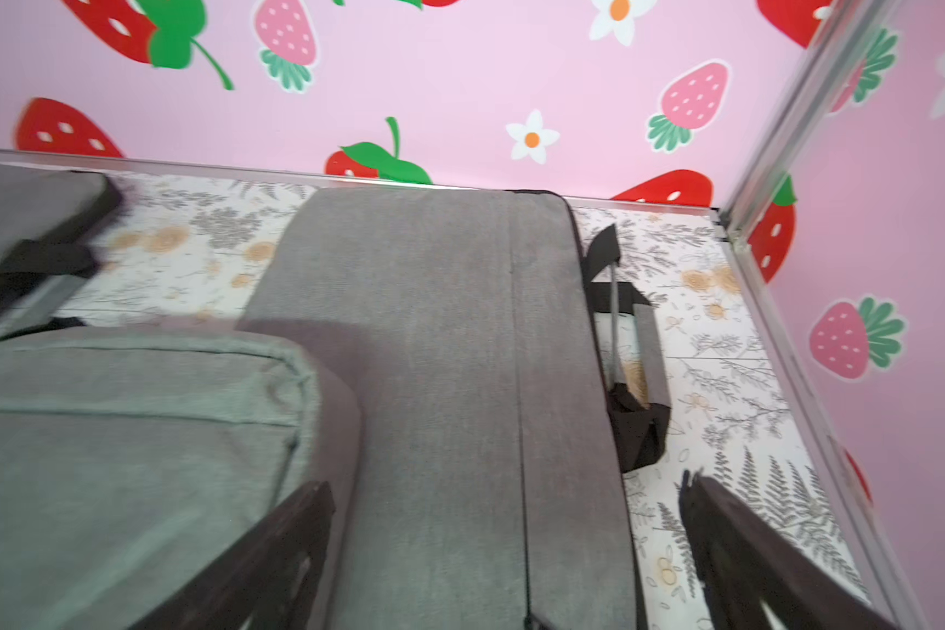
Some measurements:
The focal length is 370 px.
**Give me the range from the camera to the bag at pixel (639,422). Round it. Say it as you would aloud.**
twenty-seven centimetres

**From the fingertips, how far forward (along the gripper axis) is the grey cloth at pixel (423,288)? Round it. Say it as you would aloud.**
twenty-three centimetres

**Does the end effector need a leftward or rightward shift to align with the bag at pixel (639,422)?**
right

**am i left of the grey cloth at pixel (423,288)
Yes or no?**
no

